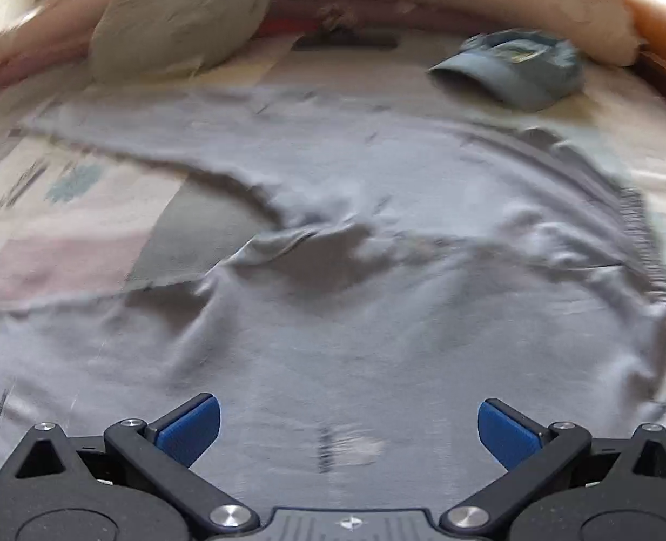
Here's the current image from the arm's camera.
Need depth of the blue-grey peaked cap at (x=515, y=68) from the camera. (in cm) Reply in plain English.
The distance between the lens and the blue-grey peaked cap at (x=515, y=68) is 41.8 cm.

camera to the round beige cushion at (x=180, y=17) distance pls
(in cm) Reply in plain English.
Looking through the camera, the round beige cushion at (x=180, y=17) is about 48.9 cm away.

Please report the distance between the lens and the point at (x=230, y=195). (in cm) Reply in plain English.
In camera coordinates, the point at (x=230, y=195) has a depth of 28.3 cm.

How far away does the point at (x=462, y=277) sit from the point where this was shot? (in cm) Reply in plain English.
The camera depth at the point at (x=462, y=277) is 21.1 cm.

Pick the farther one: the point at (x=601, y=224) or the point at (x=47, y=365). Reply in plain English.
Of the point at (x=601, y=224) and the point at (x=47, y=365), the camera is farther from the point at (x=601, y=224).

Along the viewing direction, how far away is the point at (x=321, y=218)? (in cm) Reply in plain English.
The point at (x=321, y=218) sits 24.9 cm from the camera.

